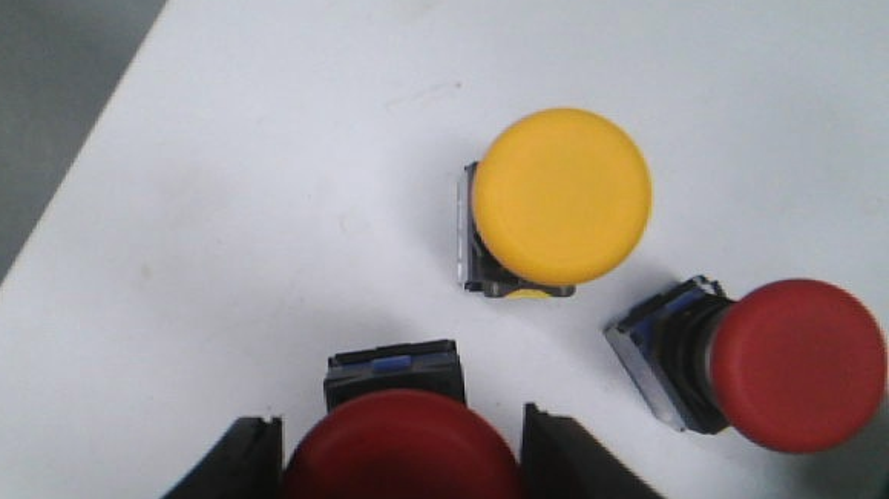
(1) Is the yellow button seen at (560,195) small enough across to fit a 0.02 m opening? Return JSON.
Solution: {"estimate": false}
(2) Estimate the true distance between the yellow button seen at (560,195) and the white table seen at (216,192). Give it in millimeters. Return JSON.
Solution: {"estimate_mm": 116}
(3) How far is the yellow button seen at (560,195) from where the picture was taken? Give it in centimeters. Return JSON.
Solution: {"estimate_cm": 15.9}
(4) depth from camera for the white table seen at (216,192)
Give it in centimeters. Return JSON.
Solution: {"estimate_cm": 23.1}
